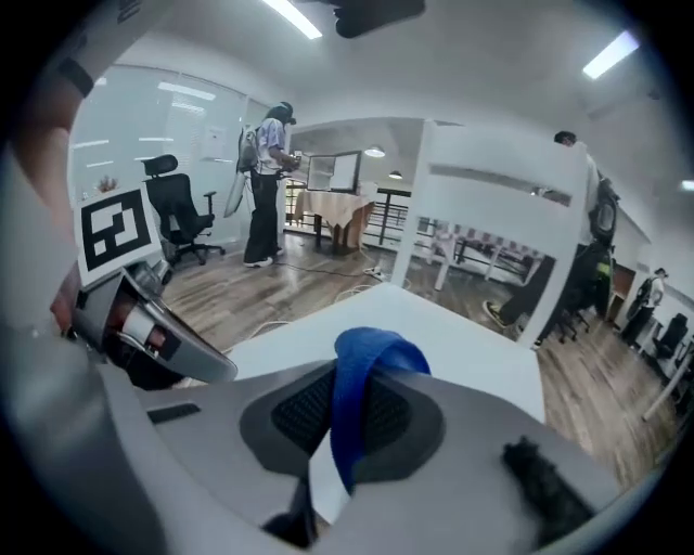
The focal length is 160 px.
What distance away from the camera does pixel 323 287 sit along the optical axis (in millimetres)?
1269

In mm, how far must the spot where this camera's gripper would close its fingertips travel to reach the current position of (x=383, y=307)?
240

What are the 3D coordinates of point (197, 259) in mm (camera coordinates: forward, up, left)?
(1451, 204, 1722)

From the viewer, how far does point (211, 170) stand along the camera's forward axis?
5.067 ft

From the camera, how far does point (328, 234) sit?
2.823 m

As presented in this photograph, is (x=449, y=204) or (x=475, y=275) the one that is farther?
(x=475, y=275)

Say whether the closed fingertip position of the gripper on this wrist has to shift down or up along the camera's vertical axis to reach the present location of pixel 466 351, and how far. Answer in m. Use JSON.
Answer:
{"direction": "down", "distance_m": 0.073}

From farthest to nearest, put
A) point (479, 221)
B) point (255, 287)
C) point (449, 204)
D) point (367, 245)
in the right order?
point (367, 245) → point (255, 287) → point (449, 204) → point (479, 221)

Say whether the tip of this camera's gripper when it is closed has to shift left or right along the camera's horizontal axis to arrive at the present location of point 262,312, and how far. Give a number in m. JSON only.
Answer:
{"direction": "left", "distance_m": 0.517}

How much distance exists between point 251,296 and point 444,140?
126.6 centimetres

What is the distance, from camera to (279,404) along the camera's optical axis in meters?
0.054

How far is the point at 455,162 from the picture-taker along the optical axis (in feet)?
0.885

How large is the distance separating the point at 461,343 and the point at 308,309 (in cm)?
87.9

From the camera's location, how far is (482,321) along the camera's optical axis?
1.035 metres

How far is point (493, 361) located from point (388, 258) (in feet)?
6.706

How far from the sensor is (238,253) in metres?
1.765

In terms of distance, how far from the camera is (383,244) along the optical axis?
2.613 m

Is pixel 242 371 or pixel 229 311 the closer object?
pixel 242 371

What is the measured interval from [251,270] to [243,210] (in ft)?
4.914

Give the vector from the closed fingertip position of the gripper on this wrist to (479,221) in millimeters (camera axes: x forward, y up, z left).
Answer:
(160, 165, -265)

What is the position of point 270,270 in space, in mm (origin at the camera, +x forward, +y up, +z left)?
(1441, 67, 745)

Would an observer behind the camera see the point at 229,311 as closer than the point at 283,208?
Yes

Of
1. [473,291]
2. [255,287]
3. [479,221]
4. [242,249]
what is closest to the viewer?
[479,221]

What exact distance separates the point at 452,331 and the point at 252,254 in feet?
5.644

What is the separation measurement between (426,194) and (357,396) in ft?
1.297

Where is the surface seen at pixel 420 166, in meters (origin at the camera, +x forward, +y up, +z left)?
(0.322, 0.261, -0.164)

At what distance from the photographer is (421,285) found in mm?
1505
